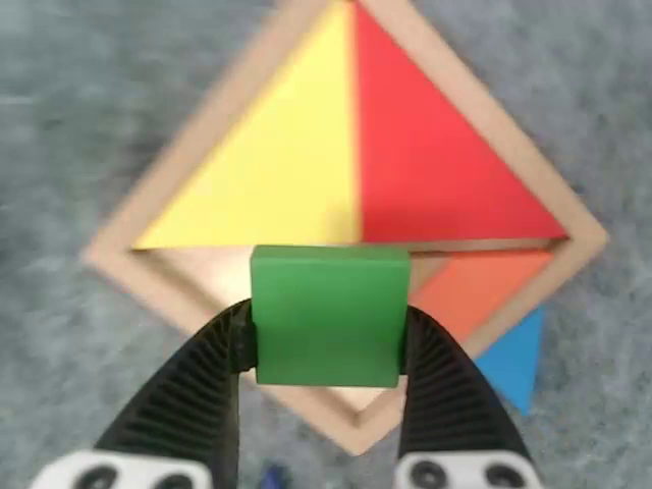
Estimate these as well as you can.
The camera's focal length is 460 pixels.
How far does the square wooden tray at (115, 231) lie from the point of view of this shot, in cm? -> 14.6 cm or so.
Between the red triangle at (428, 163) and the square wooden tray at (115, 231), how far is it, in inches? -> Around 4.0 in.
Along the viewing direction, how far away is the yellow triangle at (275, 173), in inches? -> Approximately 5.7 in.
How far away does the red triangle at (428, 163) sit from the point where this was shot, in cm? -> Close to 14.7 cm.
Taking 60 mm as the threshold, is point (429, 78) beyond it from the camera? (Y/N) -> Y
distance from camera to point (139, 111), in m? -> Estimated at 0.142 m.
